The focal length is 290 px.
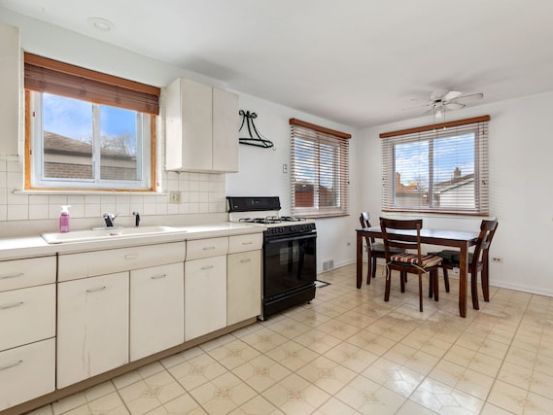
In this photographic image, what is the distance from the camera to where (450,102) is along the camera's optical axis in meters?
3.23

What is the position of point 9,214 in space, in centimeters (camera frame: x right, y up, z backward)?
(-178, -5, -182)

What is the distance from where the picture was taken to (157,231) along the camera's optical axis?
2259mm

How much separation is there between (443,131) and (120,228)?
437 cm

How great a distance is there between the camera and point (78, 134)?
7.34 feet

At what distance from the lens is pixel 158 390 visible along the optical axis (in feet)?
5.62

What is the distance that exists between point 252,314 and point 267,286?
0.28 metres

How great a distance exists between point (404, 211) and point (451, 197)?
0.67 m

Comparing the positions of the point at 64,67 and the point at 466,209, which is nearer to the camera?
the point at 64,67

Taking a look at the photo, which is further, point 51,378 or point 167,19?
point 167,19

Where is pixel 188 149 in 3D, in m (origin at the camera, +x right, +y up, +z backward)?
(-0.78, 0.51, -2.46)

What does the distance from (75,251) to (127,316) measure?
1.78ft

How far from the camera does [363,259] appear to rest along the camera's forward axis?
16.9 feet

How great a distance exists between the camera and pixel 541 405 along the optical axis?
167 centimetres

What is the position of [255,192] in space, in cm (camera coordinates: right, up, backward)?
(-26, 18, -344)

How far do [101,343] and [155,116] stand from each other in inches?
75.4

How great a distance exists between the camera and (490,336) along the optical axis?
2.48 meters

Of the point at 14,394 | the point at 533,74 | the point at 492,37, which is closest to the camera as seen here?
the point at 14,394

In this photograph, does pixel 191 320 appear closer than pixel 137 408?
No

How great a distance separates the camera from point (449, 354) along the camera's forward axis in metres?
2.19

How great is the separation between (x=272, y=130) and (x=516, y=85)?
108 inches

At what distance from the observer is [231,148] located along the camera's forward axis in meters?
2.81

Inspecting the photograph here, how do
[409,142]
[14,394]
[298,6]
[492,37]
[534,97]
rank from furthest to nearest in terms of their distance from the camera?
1. [409,142]
2. [534,97]
3. [492,37]
4. [298,6]
5. [14,394]
